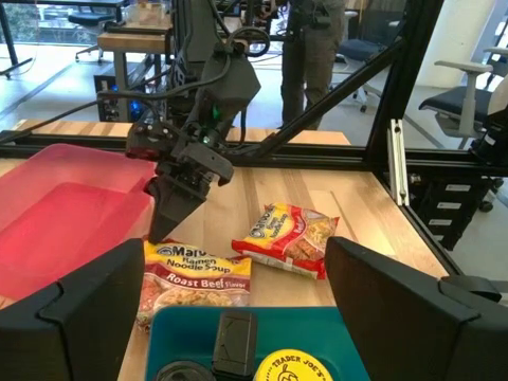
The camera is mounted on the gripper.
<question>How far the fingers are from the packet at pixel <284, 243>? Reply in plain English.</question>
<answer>Right now, the packet at pixel <284, 243> is 324 mm from the gripper tips.</answer>
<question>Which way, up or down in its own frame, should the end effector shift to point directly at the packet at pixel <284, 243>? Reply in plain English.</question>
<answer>To aim directly at the packet at pixel <284, 243>, the end effector must shift, in its own frame, down.</answer>
